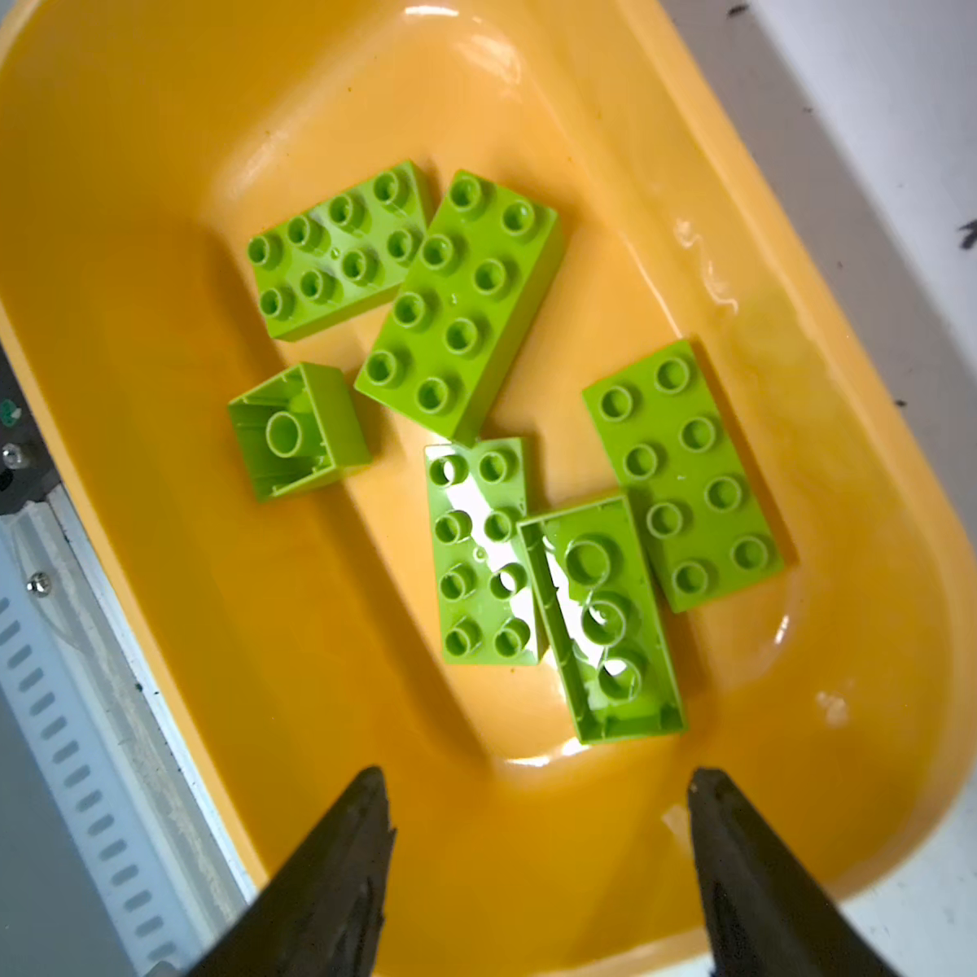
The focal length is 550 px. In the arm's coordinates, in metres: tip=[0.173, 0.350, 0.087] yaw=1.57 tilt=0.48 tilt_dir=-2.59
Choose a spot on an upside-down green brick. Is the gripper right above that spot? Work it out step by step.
Upside-down green brick: at (612, 618)
Spot straight below the gripper: (586, 664)
Offset right in the image ≈ 0.008 m
Offset up in the image ≈ 0.013 m
Image right, in the arm's axes = (cos(yaw), sin(yaw)) = (cos(1.57), sin(1.57)) = (0.001, 1.000)
Image up, in the arm's axes = (-sin(yaw), cos(yaw)) = (-1.000, 0.001)
Move = offset right × image right + offset up × image up = 0.008 × (0.001, 1.000) + 0.013 × (-1.000, 0.001) = (-0.013, 0.008) m
New position = tip + move = (0.173, 0.350) + (-0.013, 0.008) = (0.160, 0.358) m
Distance to move = √((-0.013)² + 0.008²) = 0.015 m
Lined up (within 0.02 m)? 0.015 < 0.02, so yes
